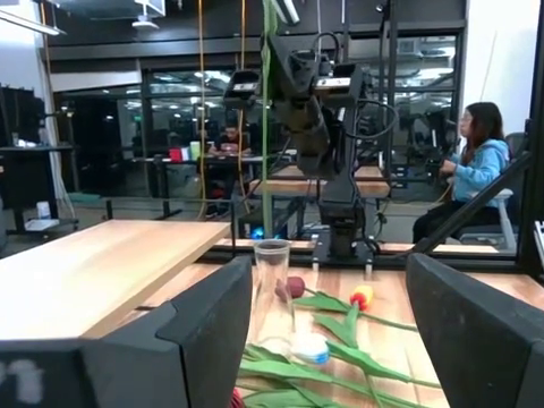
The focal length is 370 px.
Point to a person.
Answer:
[476,170]

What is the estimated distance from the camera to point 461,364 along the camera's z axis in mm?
74

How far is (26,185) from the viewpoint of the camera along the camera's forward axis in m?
3.879

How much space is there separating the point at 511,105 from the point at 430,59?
3.800 ft

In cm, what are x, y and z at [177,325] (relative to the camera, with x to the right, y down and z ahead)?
(-1.7, 2.1, 6.6)

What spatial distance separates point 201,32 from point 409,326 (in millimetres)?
5139

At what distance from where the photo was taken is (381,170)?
2271 mm

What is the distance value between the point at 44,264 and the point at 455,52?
4956 millimetres

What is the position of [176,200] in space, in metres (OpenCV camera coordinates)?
(-1.221, -0.050, 4.830)

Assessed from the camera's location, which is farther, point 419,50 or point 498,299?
point 419,50

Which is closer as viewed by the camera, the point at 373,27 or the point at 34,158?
the point at 34,158

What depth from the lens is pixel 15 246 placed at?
3649 millimetres

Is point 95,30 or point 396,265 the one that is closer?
point 396,265

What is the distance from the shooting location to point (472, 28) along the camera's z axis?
156.59 inches

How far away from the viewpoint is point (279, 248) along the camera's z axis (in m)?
0.454

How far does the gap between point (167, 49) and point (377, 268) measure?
5046mm

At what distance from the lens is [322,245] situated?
838 mm

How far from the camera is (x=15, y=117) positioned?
393.8cm
